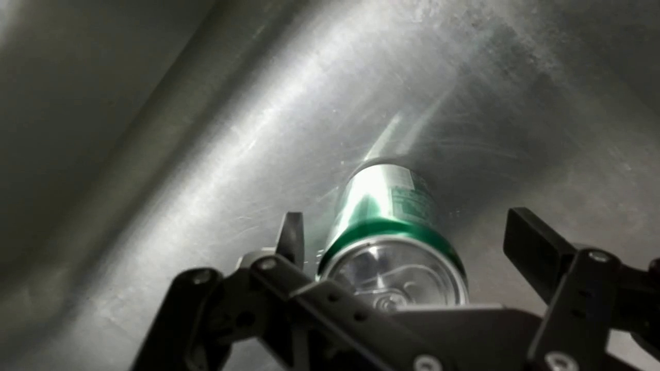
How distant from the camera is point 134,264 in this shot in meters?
0.25

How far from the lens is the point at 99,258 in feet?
0.81

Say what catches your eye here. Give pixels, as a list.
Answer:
- green can [389, 206]

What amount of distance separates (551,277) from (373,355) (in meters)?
0.09

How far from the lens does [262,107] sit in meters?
0.21

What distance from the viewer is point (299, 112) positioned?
21.0 cm

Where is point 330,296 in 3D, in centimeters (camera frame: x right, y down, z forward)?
(-0.1, 2.7, 9.4)

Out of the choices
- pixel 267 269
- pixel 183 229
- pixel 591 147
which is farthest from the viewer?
pixel 183 229

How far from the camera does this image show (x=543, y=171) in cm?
20.2

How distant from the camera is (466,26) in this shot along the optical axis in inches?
7.46

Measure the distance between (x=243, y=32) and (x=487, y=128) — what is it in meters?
0.14

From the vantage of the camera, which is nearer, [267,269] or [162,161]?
[267,269]

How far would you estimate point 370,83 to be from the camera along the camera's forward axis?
20.2 cm

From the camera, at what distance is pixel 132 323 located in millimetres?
257

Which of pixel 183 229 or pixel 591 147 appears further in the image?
pixel 183 229

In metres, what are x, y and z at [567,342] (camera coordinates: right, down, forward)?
(0.047, 0.031, 0.076)

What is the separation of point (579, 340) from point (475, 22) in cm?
16.0

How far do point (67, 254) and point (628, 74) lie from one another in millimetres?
336
